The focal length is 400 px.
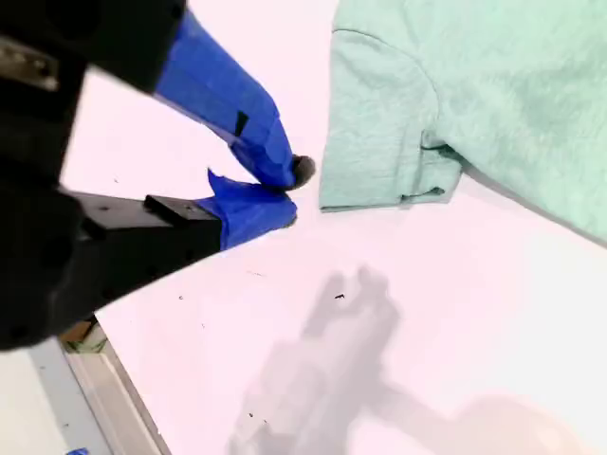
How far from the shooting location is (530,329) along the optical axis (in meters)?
0.144

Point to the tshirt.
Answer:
[446, 104]

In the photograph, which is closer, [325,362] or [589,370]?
[589,370]

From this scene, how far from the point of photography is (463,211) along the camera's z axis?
0.558 feet

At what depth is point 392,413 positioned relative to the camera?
0.163 metres

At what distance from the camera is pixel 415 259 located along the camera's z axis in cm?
17.5

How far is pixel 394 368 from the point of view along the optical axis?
0.167 metres

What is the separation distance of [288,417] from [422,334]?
0.078 m

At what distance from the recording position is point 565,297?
0.141 meters

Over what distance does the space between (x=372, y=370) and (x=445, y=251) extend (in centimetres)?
6.2

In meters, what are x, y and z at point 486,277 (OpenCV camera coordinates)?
(0.061, 0.024, 0.157)

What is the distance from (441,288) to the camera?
16.5 centimetres

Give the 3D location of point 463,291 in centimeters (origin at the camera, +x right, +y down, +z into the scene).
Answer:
(5.4, 3.1, 16.0)

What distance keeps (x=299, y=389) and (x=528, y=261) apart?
117mm

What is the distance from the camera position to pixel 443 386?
0.508 feet

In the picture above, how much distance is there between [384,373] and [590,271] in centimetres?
8.6
